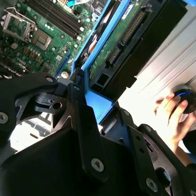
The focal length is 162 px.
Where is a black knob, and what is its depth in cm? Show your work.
Location: (188, 100)
Opposite edges: (179, 85), (194, 110)
Size in pixels = sqrt((194 - 179)^2 + (110 - 85)^2) = 29 px
Physical size: about 7.3 cm
Depth = focal length * physical size / size in pixels = 162 * 7.3 / 29 = 40.8 cm
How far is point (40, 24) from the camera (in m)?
0.380
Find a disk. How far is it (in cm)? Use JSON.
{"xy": [117, 42], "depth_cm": 11.8}
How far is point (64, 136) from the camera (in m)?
0.079
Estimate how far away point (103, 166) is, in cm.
6.7
